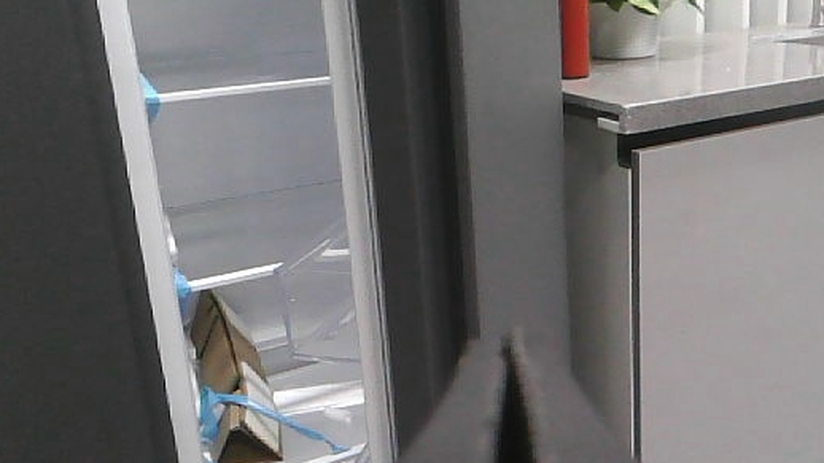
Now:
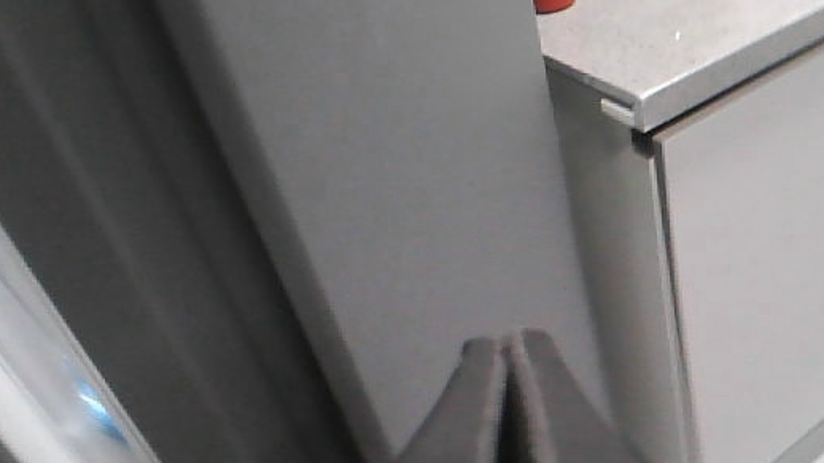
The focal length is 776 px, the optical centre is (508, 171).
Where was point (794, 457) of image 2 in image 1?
out of view
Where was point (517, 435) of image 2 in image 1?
on the gripper
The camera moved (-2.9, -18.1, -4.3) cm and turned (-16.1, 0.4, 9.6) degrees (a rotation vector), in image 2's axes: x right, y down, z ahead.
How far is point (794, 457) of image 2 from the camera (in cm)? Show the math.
Same point in image 1: out of view, so can't triangulate
Depth ~ 132.4 cm
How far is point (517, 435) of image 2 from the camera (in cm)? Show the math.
Same point in image 1: it moves with the camera, so can't triangulate
Depth ~ 9.3 cm
